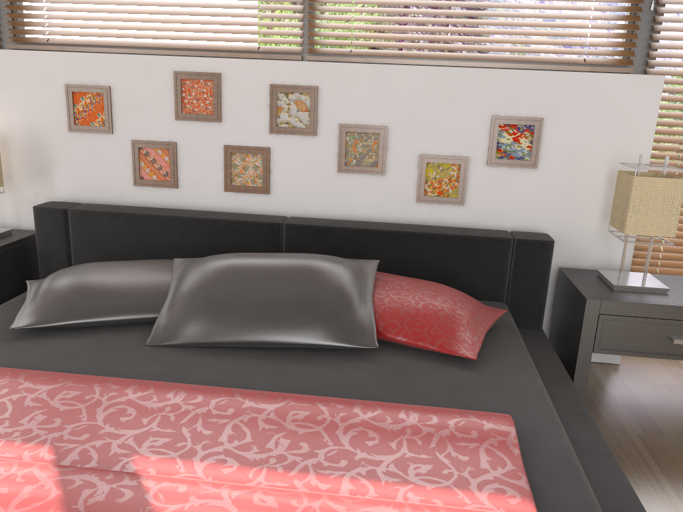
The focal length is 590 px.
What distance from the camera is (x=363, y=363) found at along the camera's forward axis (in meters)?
1.76

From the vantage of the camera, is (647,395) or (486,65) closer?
(647,395)

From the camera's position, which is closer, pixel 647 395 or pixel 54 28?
pixel 647 395

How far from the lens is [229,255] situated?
6.57 feet

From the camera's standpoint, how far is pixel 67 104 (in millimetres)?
2546

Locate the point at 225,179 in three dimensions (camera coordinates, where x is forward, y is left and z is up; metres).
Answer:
(2.55, 0.50, 0.33)

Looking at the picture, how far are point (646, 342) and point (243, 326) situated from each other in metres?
1.42

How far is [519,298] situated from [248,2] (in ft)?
5.81

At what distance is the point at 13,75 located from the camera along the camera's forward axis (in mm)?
2550

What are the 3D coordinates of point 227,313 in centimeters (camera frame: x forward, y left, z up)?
(182, 35, -18)

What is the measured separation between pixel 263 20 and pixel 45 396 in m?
1.93

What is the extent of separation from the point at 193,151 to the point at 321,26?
791 mm

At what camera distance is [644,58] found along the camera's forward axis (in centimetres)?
254

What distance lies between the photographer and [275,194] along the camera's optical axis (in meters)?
2.56

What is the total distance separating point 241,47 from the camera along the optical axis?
2688mm

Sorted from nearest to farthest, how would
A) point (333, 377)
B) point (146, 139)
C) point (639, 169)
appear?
point (333, 377)
point (639, 169)
point (146, 139)

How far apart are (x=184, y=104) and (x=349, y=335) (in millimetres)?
1314

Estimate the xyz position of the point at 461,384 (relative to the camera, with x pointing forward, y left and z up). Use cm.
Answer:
(166, -34, -36)

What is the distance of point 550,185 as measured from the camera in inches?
95.2

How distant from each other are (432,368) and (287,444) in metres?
0.60

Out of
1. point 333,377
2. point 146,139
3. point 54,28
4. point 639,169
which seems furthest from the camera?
point 54,28

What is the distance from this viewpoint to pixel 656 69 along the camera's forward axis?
253 cm

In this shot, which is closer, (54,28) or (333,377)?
(333,377)
